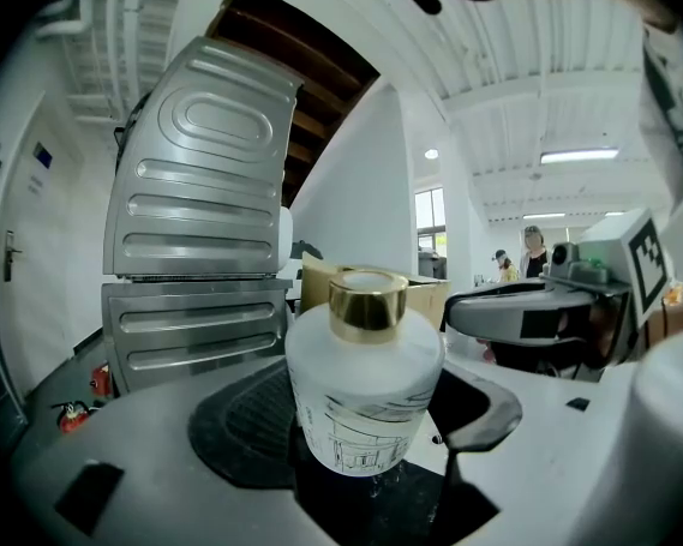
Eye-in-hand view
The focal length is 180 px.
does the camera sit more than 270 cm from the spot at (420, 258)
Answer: No
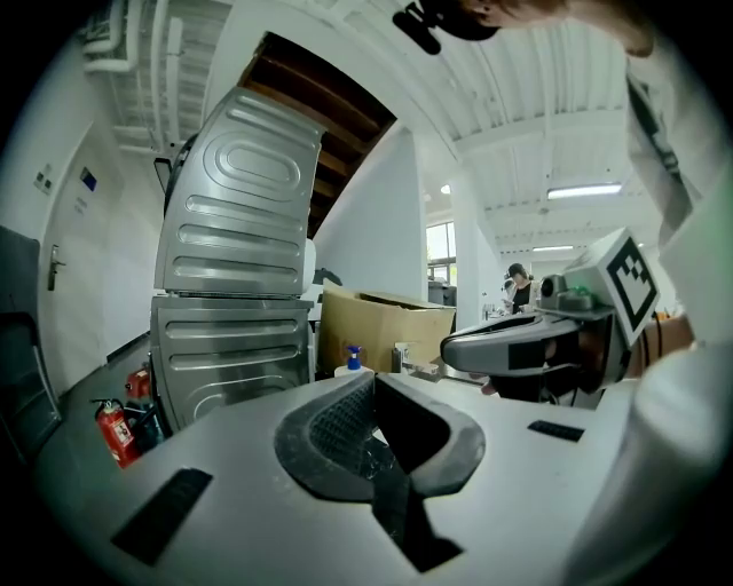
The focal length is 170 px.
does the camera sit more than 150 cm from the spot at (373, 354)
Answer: No
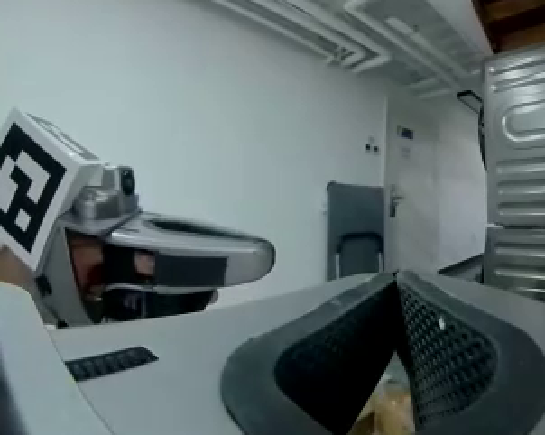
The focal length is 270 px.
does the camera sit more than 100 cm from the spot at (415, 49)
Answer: Yes
